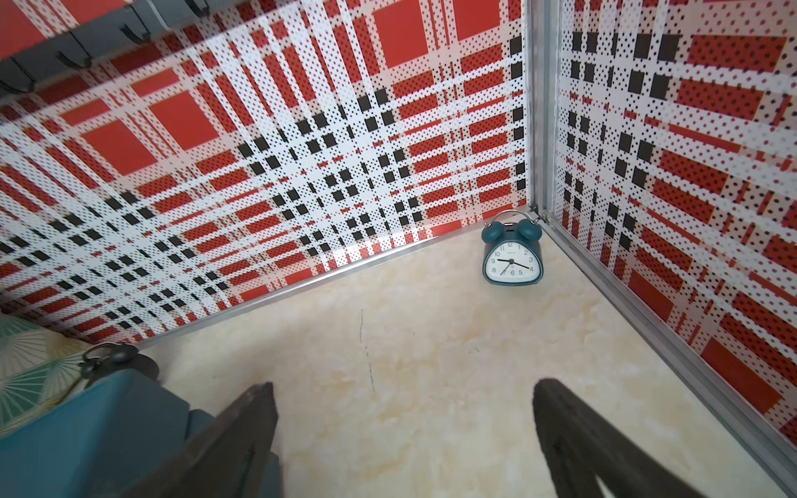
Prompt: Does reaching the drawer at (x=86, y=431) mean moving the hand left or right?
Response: I'm going with left.

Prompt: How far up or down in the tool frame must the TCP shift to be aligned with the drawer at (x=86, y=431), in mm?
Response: Go 105 millimetres down.

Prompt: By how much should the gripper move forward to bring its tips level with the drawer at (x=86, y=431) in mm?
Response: 54 millimetres along the approach axis.

